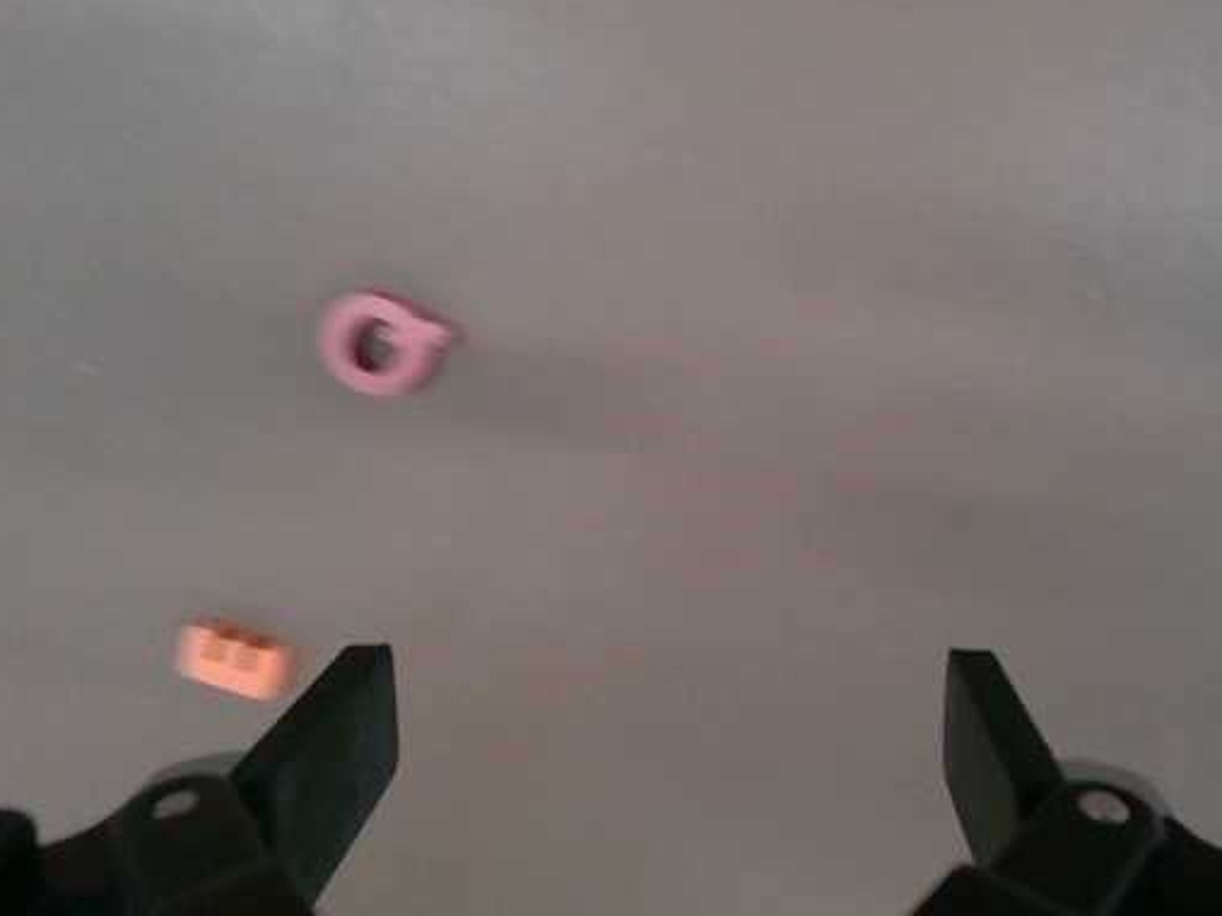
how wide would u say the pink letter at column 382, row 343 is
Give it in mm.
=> 38 millimetres
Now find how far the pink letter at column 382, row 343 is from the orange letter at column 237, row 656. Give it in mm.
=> That's roughly 125 millimetres.
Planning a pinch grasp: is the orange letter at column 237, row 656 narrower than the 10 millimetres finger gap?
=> no
